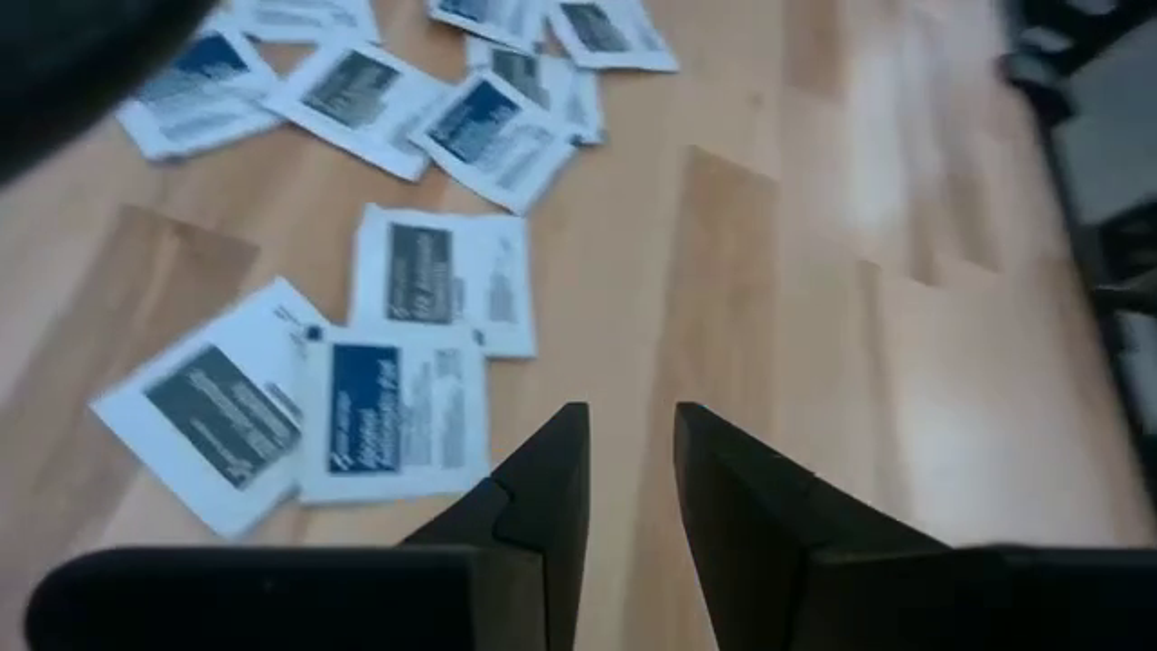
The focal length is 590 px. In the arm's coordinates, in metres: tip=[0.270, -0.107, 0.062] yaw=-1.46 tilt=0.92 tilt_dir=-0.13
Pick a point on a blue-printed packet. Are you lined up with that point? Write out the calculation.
Blue-printed packet: pixel (395, 443)
Where the gripper would land if lowered straight down: (546, 515)
Gap right in the picture: about -0.044 m
Gap up in the picture: about 0.016 m
Picture right, in the arm's axes = (cos(yaw), sin(yaw)) = (cos(-1.46), sin(-1.46)) = (0.111, -0.994)
Picture up, in the arm's axes = (-sin(yaw), cos(yaw)) = (0.994, 0.111)
Move = gap right * picture right + gap up * picture up = -0.044 * (0.111, -0.994) + 0.016 * (0.994, 0.111) = (0.011, 0.046) m
New position = tip + move = (0.270, -0.107) + (0.011, 0.046) = (0.281, -0.061) m
Length of the move = sqrt(0.011^2 + 0.046^2) = 0.047 m
Lined up (within 0.02 m)? 0.047 >= 0.02, so no
